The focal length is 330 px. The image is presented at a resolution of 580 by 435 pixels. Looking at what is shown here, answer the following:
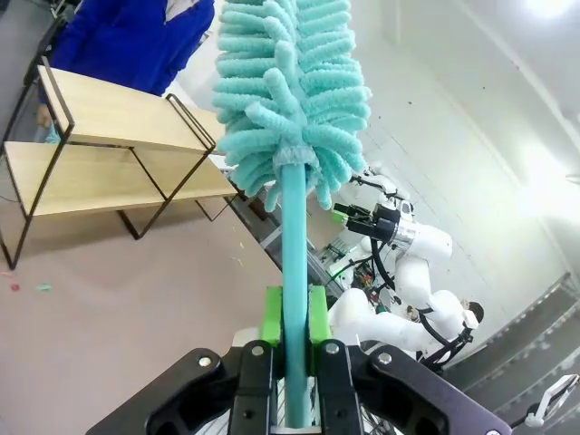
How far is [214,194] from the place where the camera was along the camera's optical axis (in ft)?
3.416

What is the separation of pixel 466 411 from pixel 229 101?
0.446 feet

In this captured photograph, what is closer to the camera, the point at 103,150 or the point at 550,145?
the point at 103,150

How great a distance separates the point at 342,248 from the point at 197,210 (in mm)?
1844

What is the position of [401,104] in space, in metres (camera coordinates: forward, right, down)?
(3.407, 1.249, -1.328)

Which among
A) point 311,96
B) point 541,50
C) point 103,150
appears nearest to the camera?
point 311,96

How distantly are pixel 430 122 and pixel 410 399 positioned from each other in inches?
149.04

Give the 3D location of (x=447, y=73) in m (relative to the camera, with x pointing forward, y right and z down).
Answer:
(2.814, 1.566, -1.491)

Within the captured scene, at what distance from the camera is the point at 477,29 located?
1.795 m

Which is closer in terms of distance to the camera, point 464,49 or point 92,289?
point 92,289

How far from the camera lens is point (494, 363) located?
2923 millimetres

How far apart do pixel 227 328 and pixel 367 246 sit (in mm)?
1509

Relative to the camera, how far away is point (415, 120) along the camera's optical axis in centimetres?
339.5

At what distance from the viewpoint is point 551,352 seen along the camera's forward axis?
2.369m

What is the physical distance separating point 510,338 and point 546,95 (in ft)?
8.962

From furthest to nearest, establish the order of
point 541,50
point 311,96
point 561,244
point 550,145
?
1. point 561,244
2. point 550,145
3. point 541,50
4. point 311,96

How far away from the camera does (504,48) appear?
66.62 inches

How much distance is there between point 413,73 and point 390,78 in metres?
0.281

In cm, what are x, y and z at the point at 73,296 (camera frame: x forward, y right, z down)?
(58.1, -46.0, 15.7)

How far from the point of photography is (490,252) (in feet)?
10.873

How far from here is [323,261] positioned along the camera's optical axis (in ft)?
7.757

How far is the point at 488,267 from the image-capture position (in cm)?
334.1

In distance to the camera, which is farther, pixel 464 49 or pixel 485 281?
pixel 485 281
